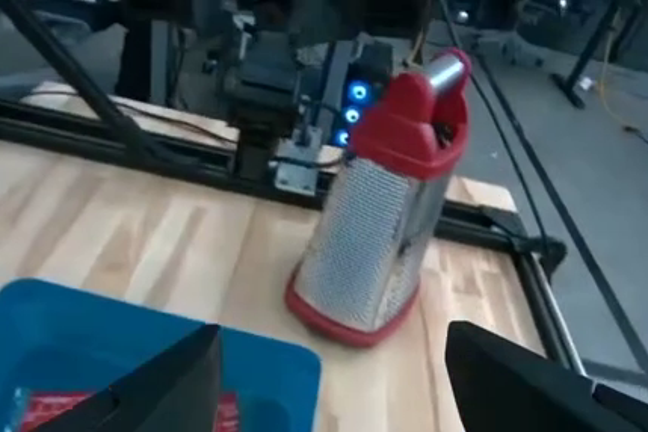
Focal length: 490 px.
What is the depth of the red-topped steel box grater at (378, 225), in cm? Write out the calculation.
Physical size ≈ 26.9 cm
Edge pixels: (332, 338), (451, 51)
Size in the image = sqrt((451 - 332)^2 + (338 - 51)^2) = 311 px
Distance = focal length * physical size / size in the image = 490 * 26.9 / 311 = 42.4 cm
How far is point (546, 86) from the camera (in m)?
3.987
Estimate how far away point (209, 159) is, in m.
0.657
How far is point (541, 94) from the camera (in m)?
3.828
